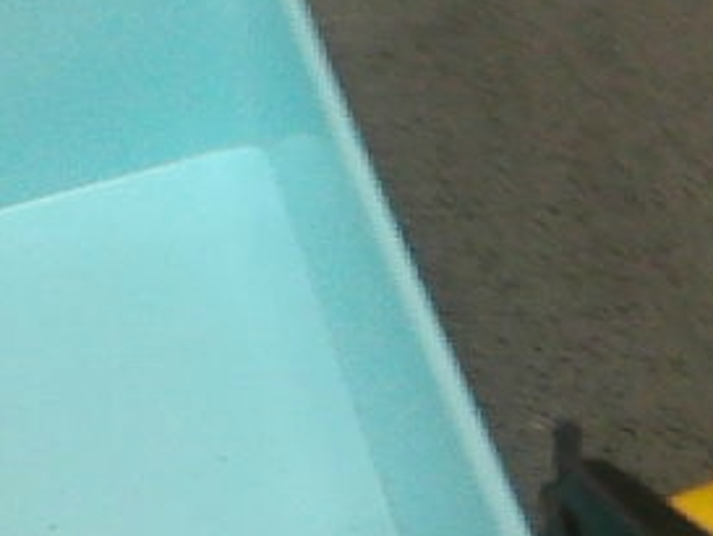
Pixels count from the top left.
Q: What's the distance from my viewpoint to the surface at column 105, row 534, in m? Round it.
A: It's about 0.35m away.
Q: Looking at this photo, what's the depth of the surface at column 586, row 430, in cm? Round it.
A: Approximately 36cm.
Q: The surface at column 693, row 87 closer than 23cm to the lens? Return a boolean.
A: false
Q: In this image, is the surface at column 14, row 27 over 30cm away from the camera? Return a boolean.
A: true
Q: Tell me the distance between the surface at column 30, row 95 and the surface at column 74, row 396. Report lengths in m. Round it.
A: That's roughly 0.11m.
